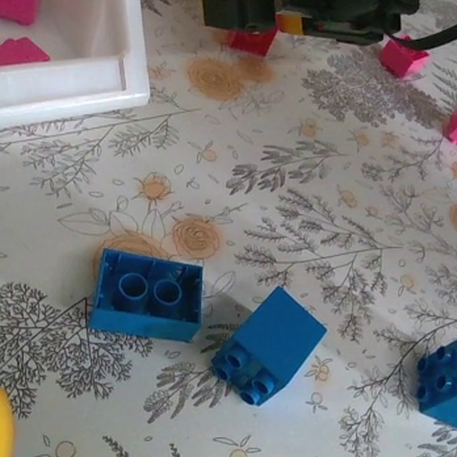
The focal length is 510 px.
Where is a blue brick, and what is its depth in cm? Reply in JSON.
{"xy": [261, 357], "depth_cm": 22.1}
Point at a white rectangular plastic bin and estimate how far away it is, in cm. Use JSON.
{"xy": [89, 25], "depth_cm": 30.4}
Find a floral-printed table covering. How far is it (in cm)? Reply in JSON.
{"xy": [300, 170], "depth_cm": 34.8}
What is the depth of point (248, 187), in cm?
32.2
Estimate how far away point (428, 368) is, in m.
0.274
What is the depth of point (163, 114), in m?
0.332
